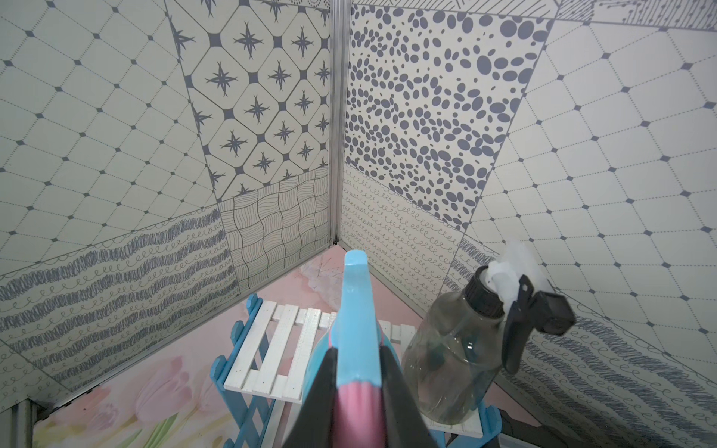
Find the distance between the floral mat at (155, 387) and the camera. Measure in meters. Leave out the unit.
0.496
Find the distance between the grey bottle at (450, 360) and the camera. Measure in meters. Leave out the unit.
0.211
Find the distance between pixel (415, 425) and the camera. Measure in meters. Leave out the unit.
0.060
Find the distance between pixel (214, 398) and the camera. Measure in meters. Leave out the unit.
0.490
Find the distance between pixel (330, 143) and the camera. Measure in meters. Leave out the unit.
0.699
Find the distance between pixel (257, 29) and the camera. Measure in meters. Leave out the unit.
0.452
